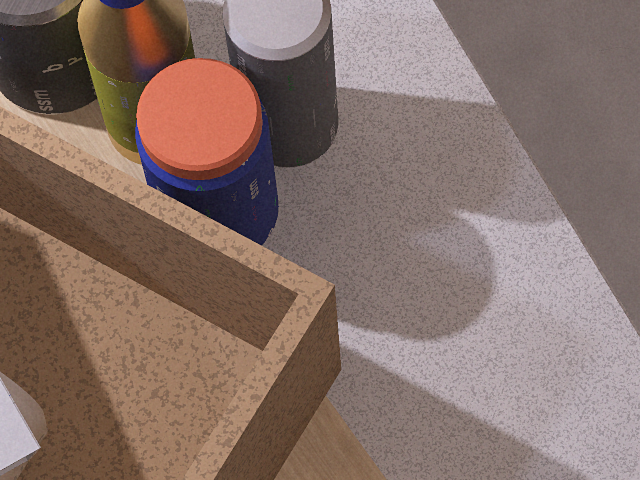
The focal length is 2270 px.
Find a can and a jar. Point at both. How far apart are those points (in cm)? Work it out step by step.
Can: at (288, 71), depth ≈ 111.0 cm
Jar: at (210, 145), depth ≈ 108.9 cm
Offset in the image plane ≈ 5.2 cm
Depth offset = 111.0 − 108.9 = 2.1 cm
Straight-line distance = √(offset in the image plane² + depth offset²) = √(5.2² + 2.1²) = 5.6 cm
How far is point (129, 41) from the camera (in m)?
1.10
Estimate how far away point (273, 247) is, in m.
1.20
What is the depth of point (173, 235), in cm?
108.7
